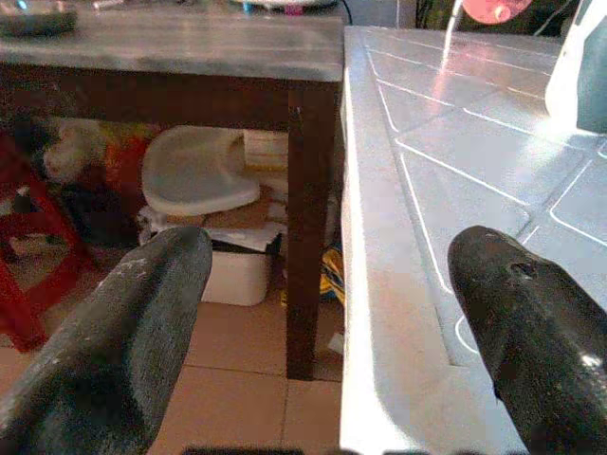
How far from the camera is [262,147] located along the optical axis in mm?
994

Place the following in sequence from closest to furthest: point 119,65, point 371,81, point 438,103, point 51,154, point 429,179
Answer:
1. point 429,179
2. point 438,103
3. point 371,81
4. point 119,65
5. point 51,154

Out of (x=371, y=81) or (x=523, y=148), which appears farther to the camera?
(x=371, y=81)

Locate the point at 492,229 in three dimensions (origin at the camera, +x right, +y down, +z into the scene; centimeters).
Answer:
(4.7, 0.1, 9.5)

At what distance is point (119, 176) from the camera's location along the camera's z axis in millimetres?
1038

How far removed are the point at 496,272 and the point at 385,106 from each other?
27.2 cm

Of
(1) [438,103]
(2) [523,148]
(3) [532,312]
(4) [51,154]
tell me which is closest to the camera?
(3) [532,312]

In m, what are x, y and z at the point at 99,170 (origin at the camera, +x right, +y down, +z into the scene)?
(-0.585, -0.162, 1.063)

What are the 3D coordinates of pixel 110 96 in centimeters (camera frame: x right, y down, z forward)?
(-25.0, -16.7, 47.9)

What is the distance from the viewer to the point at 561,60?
0.29 m

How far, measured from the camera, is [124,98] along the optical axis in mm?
480

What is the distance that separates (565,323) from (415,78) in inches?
15.24

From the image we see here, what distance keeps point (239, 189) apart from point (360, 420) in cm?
86.7

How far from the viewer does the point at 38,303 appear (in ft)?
2.90

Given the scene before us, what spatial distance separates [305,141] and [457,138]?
0.834ft

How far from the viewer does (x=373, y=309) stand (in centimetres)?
13.8

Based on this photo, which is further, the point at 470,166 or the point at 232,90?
the point at 232,90

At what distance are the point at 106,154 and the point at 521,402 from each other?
1157 millimetres

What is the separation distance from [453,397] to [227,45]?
488mm

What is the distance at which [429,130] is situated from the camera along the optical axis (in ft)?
0.94

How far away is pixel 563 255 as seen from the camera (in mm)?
172

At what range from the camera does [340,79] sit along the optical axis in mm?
438
